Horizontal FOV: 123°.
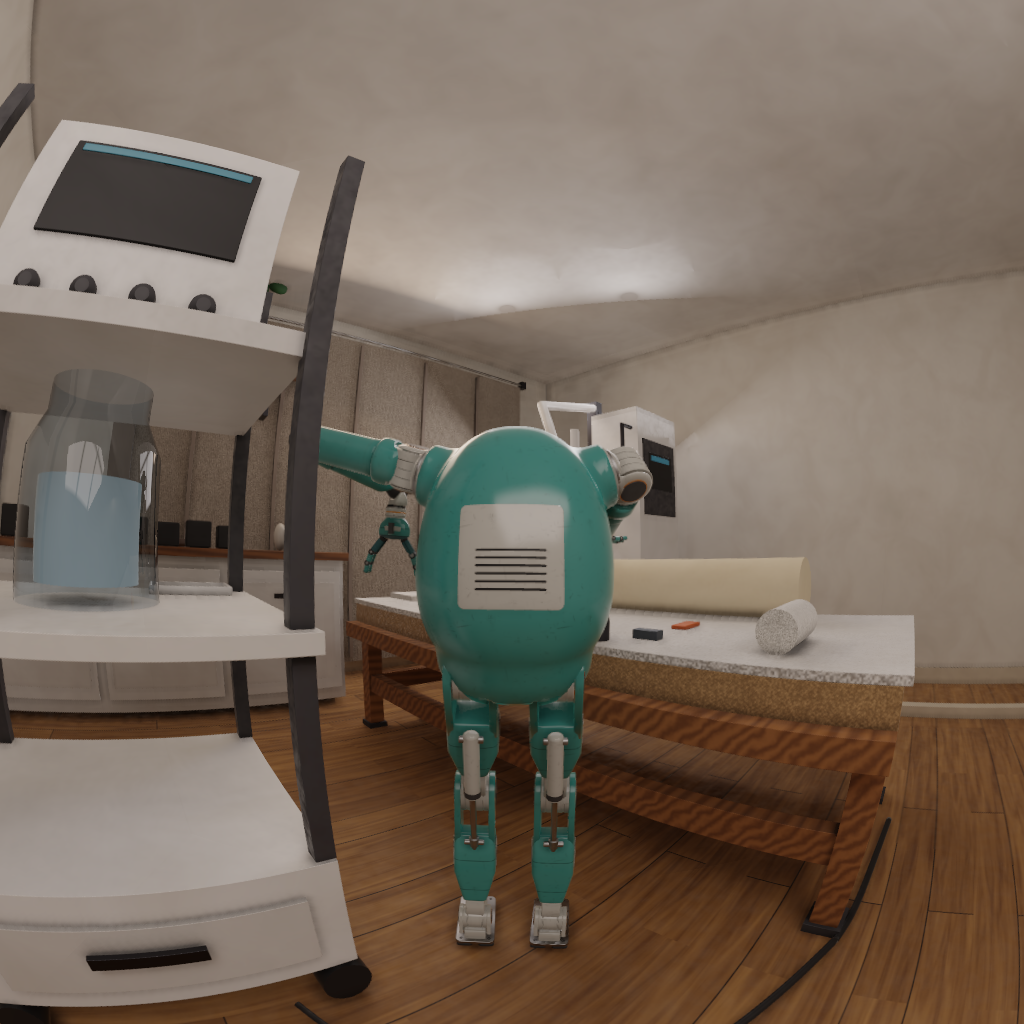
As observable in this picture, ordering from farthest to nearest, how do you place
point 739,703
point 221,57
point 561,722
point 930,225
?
point 930,225 > point 221,57 > point 739,703 > point 561,722

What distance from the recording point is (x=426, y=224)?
2539mm

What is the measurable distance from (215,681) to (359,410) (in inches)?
93.98

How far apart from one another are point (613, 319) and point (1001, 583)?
148.27 inches

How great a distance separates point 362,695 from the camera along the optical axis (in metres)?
3.031

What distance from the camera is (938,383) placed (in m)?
2.418

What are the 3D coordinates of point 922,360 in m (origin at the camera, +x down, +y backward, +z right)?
(-1.138, -2.504, 3.083)

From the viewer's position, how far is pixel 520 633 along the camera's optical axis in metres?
0.772

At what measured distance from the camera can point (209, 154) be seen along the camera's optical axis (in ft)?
2.142

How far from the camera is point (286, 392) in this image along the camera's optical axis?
3.308 meters

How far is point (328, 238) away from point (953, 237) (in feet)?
12.062

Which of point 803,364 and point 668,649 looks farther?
point 803,364

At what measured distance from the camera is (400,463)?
3.329 feet

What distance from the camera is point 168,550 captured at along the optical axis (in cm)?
212.5

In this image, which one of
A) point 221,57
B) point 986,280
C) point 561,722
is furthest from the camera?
point 986,280

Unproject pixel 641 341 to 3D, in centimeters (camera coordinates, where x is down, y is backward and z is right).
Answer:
(-162.0, -421.2, 123.0)

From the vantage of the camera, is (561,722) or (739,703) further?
(739,703)

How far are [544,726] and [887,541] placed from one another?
3.266 m

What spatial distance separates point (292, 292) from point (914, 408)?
15.890 feet

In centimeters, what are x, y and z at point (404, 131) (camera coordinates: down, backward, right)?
(-184.5, -175.0, -52.1)

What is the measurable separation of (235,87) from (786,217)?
10.009ft

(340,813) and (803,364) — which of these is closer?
(340,813)

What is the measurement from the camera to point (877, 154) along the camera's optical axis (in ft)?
4.723
